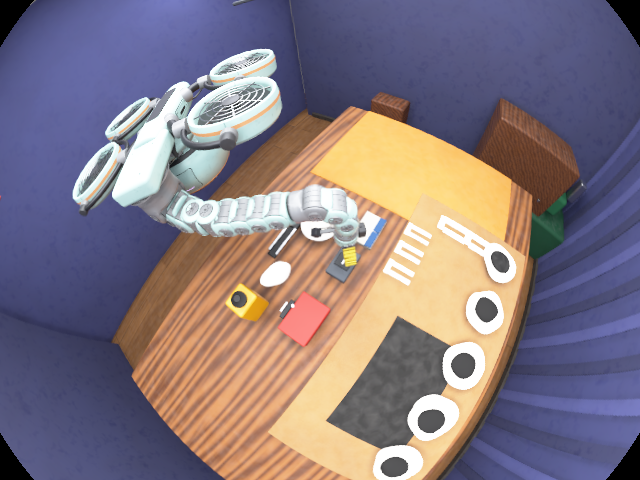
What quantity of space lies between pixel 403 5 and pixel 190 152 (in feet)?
5.531

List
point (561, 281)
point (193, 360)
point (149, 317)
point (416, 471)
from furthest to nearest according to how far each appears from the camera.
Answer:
1. point (149, 317)
2. point (561, 281)
3. point (193, 360)
4. point (416, 471)

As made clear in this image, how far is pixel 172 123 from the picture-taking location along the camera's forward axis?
1.500ft

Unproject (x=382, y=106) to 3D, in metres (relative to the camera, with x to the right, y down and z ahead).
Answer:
(0.521, -1.112, 1.600)

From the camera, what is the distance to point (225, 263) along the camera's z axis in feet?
2.830

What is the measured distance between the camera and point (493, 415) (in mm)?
879

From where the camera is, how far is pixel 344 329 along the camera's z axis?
719 millimetres

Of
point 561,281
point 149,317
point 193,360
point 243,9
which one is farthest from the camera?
point 149,317

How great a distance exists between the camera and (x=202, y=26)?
921 mm

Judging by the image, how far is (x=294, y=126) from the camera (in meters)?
2.338

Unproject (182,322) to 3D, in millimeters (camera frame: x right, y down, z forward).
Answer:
(-567, 340, 766)

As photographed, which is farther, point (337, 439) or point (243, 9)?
point (243, 9)

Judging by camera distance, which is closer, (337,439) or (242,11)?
(337,439)

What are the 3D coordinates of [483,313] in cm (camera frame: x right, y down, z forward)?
(58.6, 26.4, 62.9)

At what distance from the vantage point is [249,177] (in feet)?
6.734

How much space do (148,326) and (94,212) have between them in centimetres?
108.0

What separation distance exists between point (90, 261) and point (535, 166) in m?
3.226

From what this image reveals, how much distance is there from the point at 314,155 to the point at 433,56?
49.21 inches

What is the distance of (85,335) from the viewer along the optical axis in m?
1.114

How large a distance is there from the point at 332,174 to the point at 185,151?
2.091 ft

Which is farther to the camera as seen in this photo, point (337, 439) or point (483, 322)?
point (483, 322)

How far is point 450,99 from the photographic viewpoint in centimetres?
131.9

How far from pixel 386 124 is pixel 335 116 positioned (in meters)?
1.317
